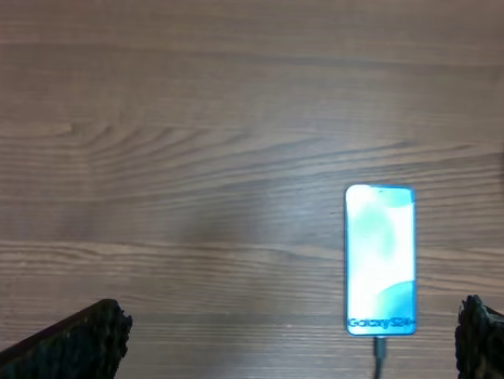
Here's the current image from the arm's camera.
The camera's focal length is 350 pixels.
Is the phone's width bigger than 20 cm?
no

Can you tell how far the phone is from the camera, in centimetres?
~38.1 cm

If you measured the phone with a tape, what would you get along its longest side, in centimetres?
~15.9 cm

